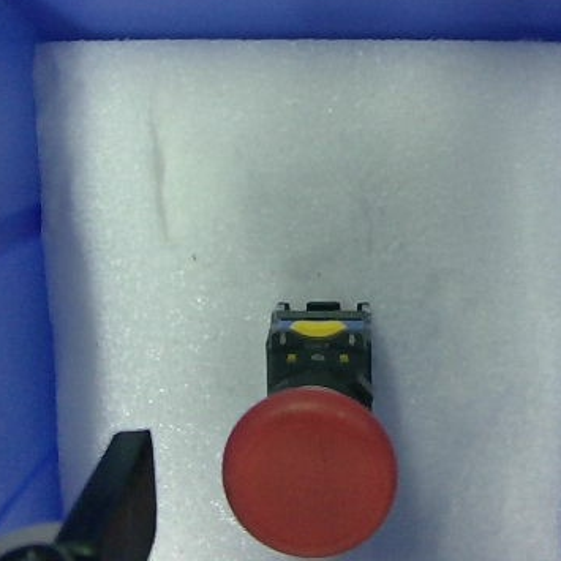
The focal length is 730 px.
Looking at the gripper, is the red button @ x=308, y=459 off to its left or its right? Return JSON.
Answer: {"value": "left"}
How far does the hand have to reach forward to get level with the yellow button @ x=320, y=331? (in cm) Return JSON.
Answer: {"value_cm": 3.4}
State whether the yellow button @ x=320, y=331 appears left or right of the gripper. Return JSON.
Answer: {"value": "left"}
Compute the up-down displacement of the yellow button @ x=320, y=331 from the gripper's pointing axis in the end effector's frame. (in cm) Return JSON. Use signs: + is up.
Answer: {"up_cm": 1.5}
